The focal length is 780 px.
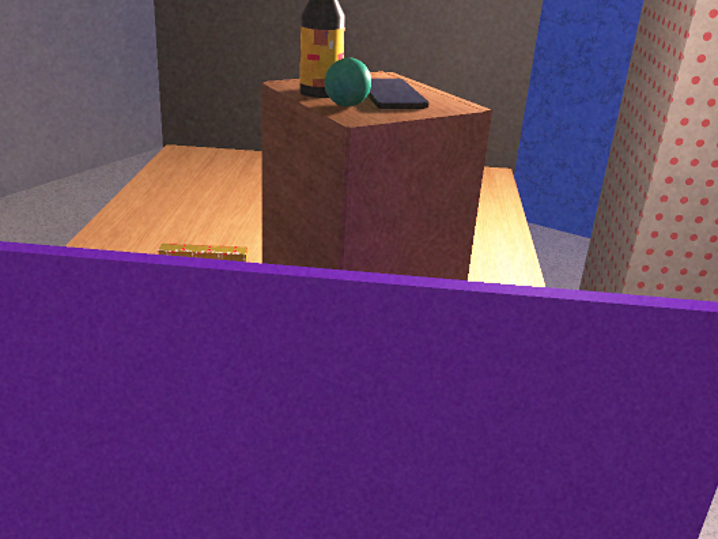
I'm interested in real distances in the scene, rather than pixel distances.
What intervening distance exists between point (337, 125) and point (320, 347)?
0.370 meters

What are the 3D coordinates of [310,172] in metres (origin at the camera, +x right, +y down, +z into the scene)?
(-0.067, -0.134, 1.092)

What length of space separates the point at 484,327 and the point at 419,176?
1.312 ft

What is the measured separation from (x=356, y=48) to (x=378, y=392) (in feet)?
5.481

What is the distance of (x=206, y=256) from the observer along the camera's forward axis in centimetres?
162.7

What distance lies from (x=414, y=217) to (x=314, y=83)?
23.2 cm

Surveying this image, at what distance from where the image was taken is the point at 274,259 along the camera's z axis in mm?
1258

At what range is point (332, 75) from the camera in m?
1.041

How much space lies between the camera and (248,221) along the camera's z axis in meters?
1.896

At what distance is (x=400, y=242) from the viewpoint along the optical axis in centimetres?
110.1

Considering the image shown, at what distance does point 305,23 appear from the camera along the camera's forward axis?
1081mm

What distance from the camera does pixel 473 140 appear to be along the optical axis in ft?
3.592

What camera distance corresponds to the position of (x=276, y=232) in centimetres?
122.9

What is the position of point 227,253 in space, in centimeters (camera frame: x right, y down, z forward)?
(-27.4, -3.3, 162.6)

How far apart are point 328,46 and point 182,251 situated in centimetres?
68.1

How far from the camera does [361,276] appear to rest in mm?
711

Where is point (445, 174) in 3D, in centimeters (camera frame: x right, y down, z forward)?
(11.8, -12.9, 109.3)
